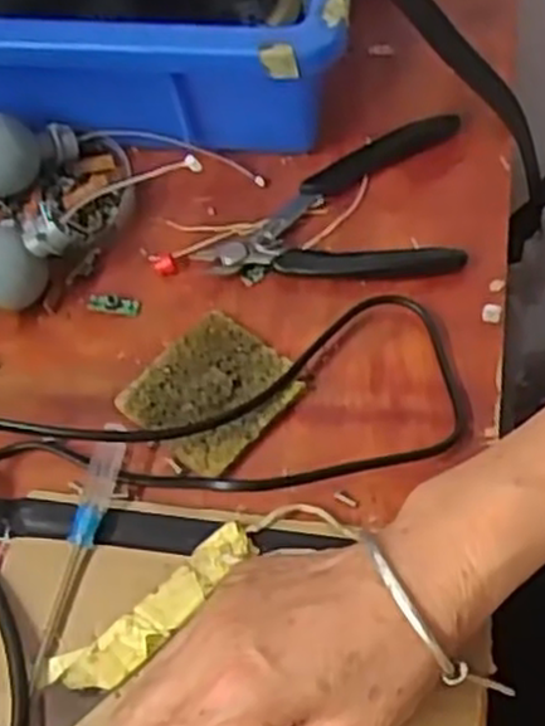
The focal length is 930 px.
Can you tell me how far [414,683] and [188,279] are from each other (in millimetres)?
238

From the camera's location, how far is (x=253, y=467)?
390mm

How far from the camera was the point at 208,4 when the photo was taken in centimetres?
50.0

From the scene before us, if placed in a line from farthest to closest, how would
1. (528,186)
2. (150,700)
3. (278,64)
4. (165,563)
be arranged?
(528,186)
(278,64)
(165,563)
(150,700)

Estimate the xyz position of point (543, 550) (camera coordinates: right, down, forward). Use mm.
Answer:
(89, 61, 295)

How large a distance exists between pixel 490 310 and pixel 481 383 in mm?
37

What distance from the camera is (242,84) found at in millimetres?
442

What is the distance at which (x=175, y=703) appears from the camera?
0.291 metres

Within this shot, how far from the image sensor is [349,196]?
1.546 feet

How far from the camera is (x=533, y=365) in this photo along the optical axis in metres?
0.898

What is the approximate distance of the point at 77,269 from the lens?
462 millimetres

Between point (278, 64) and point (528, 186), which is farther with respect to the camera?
point (528, 186)

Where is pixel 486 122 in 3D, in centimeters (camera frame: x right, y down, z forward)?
(10.8, -11.8, 48.0)

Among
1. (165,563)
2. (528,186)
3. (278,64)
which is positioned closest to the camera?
(165,563)

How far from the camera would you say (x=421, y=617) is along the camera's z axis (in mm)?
282

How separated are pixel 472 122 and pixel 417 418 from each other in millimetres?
170

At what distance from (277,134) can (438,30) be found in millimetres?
90

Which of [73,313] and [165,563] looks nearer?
[165,563]

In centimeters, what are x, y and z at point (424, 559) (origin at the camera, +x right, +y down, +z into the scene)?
(4.9, 6.3, 29.2)

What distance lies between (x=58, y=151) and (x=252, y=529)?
224 mm

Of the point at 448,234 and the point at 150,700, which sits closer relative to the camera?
the point at 150,700

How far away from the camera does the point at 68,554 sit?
37.4 centimetres

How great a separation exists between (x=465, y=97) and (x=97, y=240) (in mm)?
193
